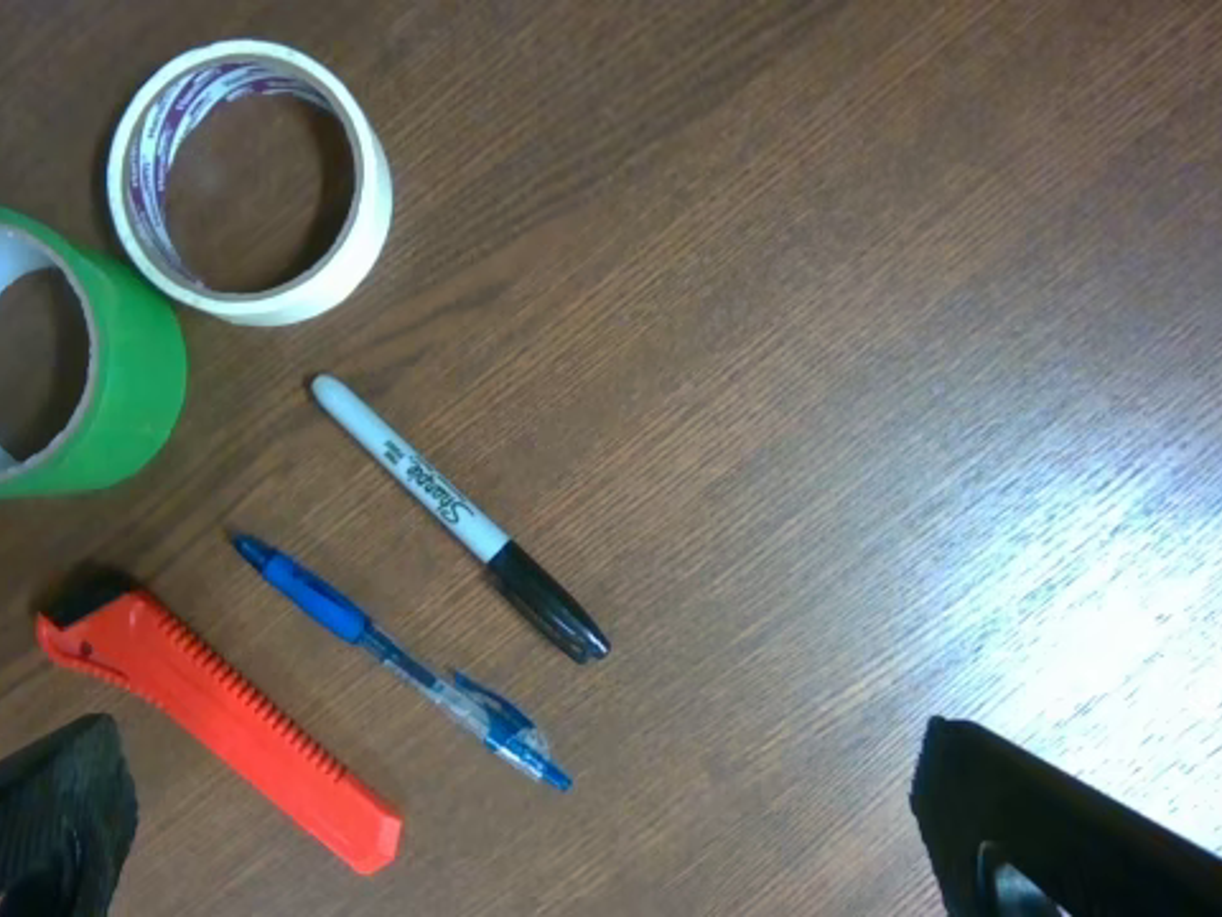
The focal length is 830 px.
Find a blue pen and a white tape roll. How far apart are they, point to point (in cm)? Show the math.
Blue pen: at (495, 722), depth ≈ 28.5 cm
White tape roll: at (222, 72), depth ≈ 27.7 cm
Offset in the image plane ≈ 23.9 cm
Depth offset = 28.5 − 27.7 = 0.8 cm
Straight-line distance = √(offset in the image plane² + depth offset²) = √(23.9² + 0.8²) = 23.9 cm
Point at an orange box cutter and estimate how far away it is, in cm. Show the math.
Location: (110, 635)
Edges: (58, 596), (399, 833)
Size in the image = √((399 − 58)² + (833 − 596)²) = 415 px
True size ≈ 14.7 cm
Distance = focal length × true size ÷ size in the image = 830 × 14.7 ÷ 415 = 29.4 cm
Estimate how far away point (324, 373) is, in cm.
29.2
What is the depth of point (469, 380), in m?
0.290
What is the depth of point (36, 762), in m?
0.078
